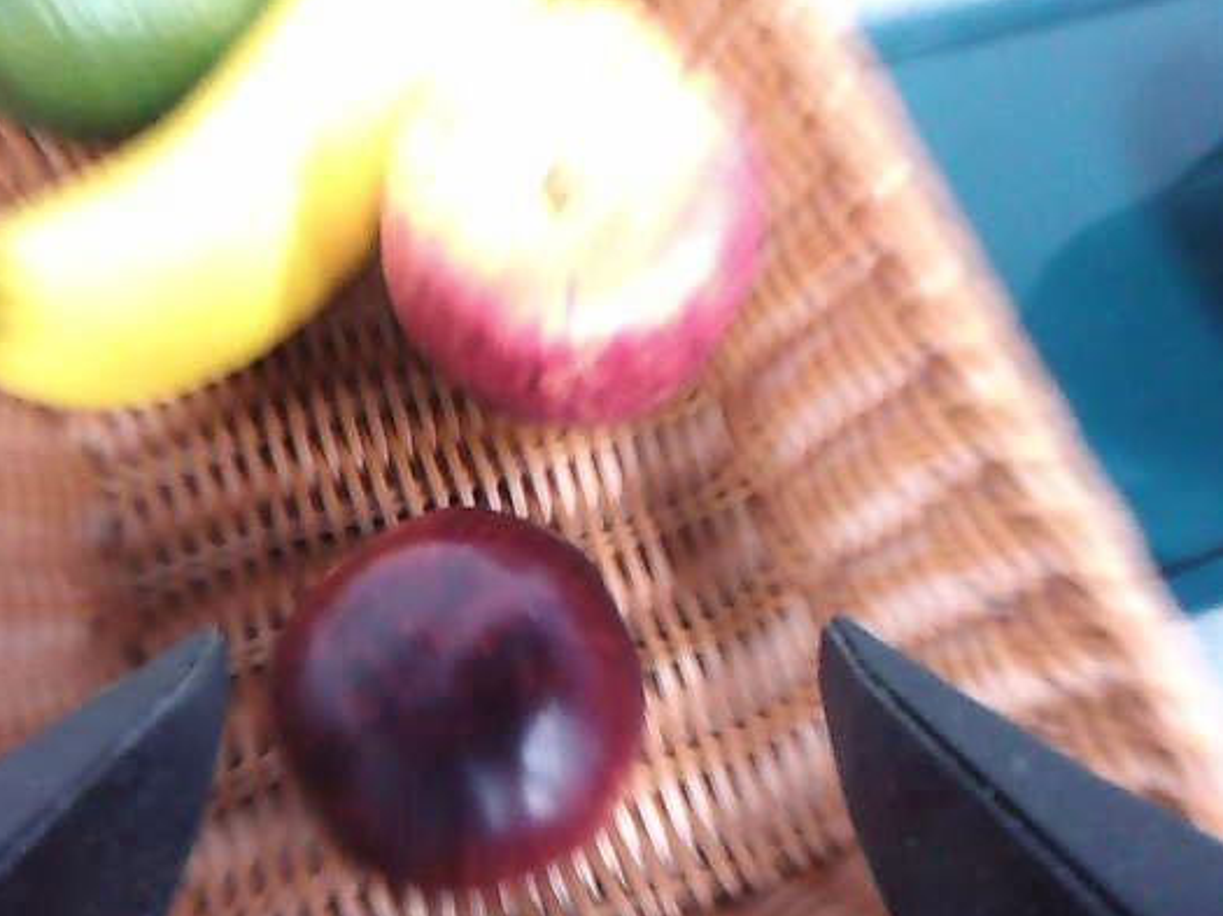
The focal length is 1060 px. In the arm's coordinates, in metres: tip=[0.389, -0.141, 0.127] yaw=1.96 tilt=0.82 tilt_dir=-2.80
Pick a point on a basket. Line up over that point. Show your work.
Basket: at (884, 539)
Spot straight below the gripper: (526, 704)
Offset right in the picture ~ 0.068 m
Offset up in the picture ~ 0.037 m
Picture right, in the arm's axes = (cos(yaw), sin(yaw)) = (cos(1.96), sin(1.96)) = (-0.379, 0.925)
Picture up, in the arm's axes = (-sin(yaw), cos(yaw)) = (-0.925, -0.379)
Move = offset right * picture right + offset up * picture up = 0.068 * (-0.379, 0.925) + 0.037 * (-0.925, -0.379) = (-0.060, 0.049) m
Goal = tip + move = (0.389, -0.141) + (-0.060, 0.049) = (0.329, -0.092) m
Distance to move = sqrt((-0.060)**2 + 0.049**2) = 0.077 m
Lined up already (within 0.02 m)? 0.077 >= 0.02, so no
